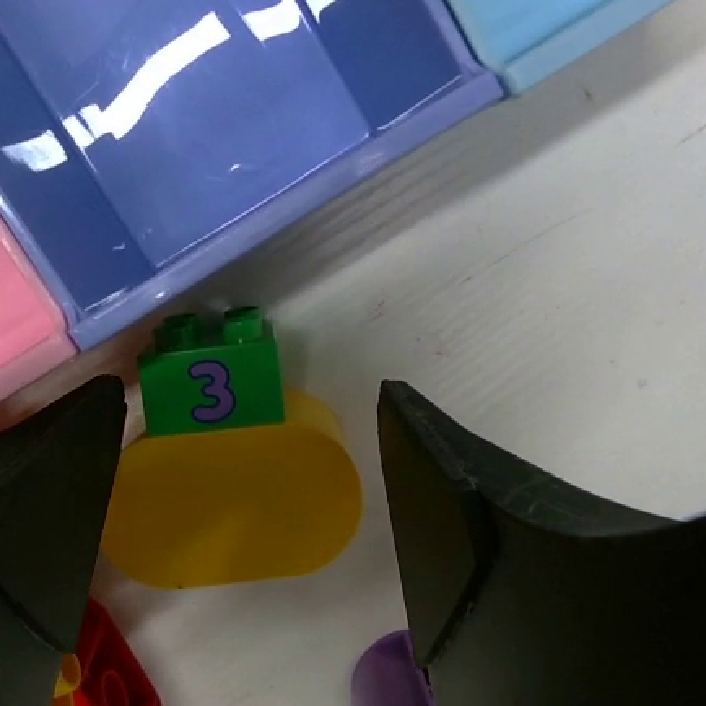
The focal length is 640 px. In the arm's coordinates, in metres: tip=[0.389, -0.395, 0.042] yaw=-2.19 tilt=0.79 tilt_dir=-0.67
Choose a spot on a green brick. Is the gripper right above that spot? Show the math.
Green brick: at (212, 384)
Where the gripper would land: (247, 393)
Offset right in the picture ≈ -0.008 m
Offset up in the picture ≈ 0.004 m
Picture right, in the arm's axes = (cos(yaw), sin(yaw)) = (cos(-2.19), sin(-2.19)) = (-0.580, -0.814)
Picture up, in the arm's axes = (-sin(yaw), cos(yaw)) = (0.814, -0.580)
Move = offset right · picture right + offset up · picture up = -0.008 · (-0.580, -0.814) + 0.004 · (0.814, -0.580) = (0.008, 0.004) m
New position = tip + move = (0.389, -0.395) + (0.008, 0.004) = (0.397, -0.391) m
Length of the move = √(0.008² + 0.004²) = 0.009 m
Lined up (within 0.02 m)? 0.009 < 0.02, so yes
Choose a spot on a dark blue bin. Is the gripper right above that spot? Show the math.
Dark blue bin: at (186, 106)
Where the gripper would land: (247, 393)
Offset right in the picture ≈ -0.016 m
Offset up in the picture ≈ 0.070 m
Picture right, in the arm's axes = (cos(yaw), sin(yaw)) = (cos(-2.19), sin(-2.19)) = (-0.580, -0.814)
Picture up, in the arm's axes = (-sin(yaw), cos(yaw)) = (0.814, -0.580)
Move = offset right · picture right + offset up · picture up = -0.016 · (-0.580, -0.814) + 0.070 · (0.814, -0.580) = (0.066, -0.028) m
New position = tip + move = (0.389, -0.395) + (0.066, -0.028) = (0.455, -0.423) m
Length of the move = √(0.066² + (-0.028)²) = 0.072 m
Lined up (within 0.02 m)? 0.072 ≥ 0.02, so no
